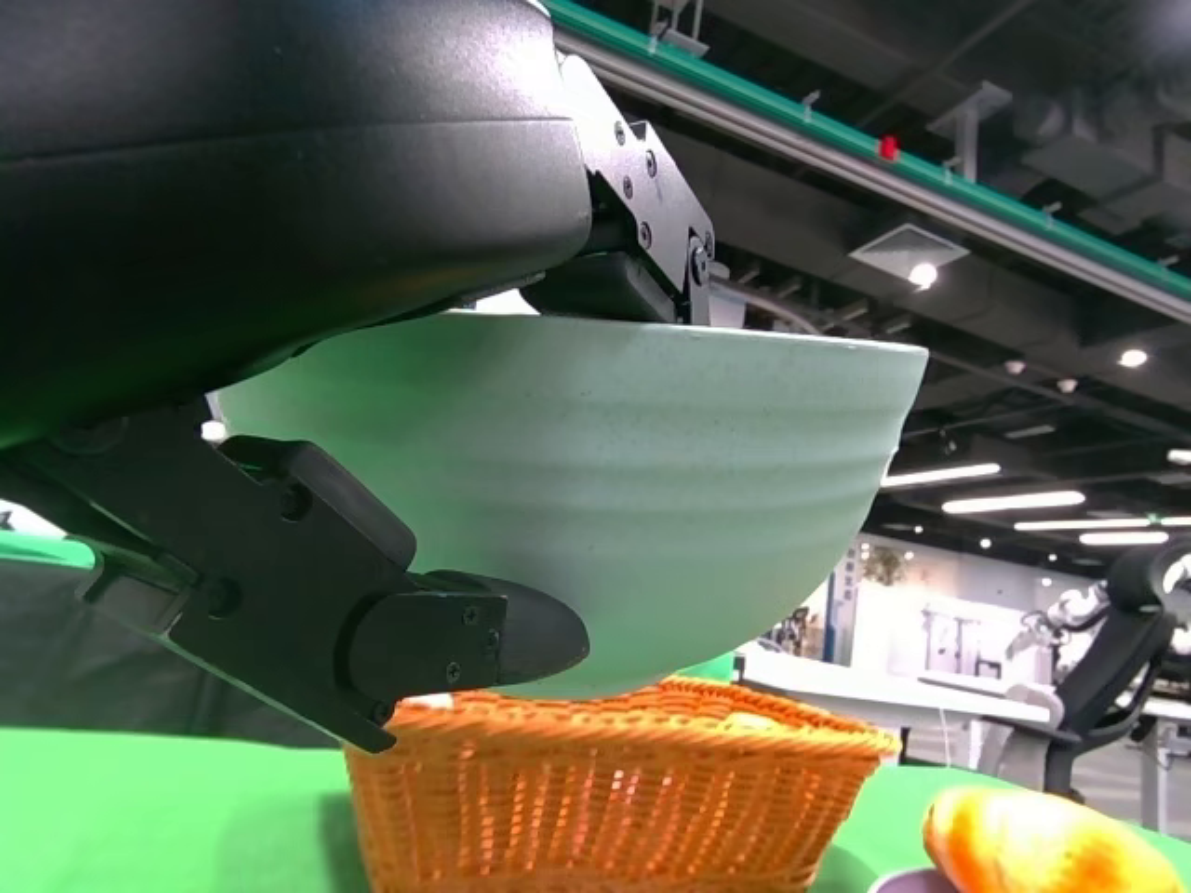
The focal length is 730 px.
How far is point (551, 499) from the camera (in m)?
0.12
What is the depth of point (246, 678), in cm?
7.6
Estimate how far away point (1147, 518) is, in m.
6.44
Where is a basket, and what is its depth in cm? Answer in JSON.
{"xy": [615, 791], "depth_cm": 32.3}
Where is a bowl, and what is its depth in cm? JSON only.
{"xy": [615, 505], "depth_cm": 11.6}
